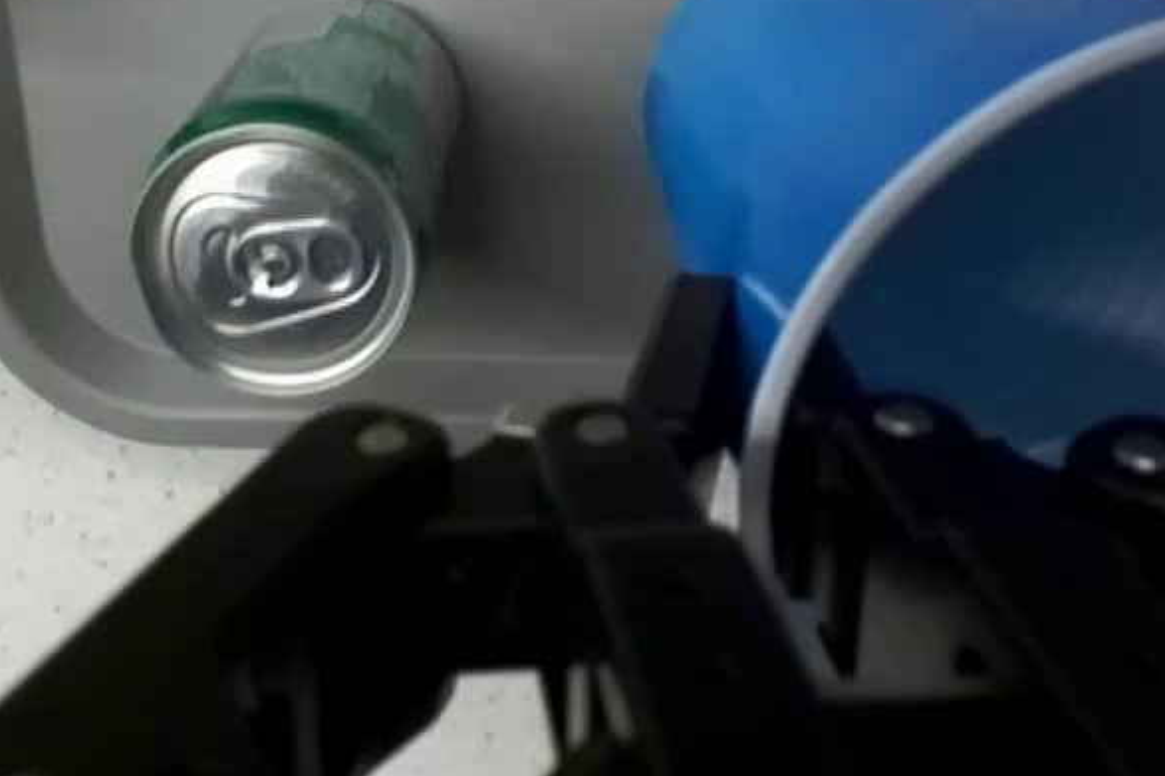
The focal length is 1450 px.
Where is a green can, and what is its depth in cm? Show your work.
Pixel: (294, 177)
Edges: (158, 155), (430, 225)
Size in the image = sqrt((430 - 158)^2 + (225 - 155)^2) = 281 px
Physical size ≈ 5.1 cm
Distance = focal length * physical size / size in the image = 1450 * 5.1 / 281 = 26.3 cm
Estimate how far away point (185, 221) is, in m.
0.266
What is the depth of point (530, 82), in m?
0.359
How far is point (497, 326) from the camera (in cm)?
38.4
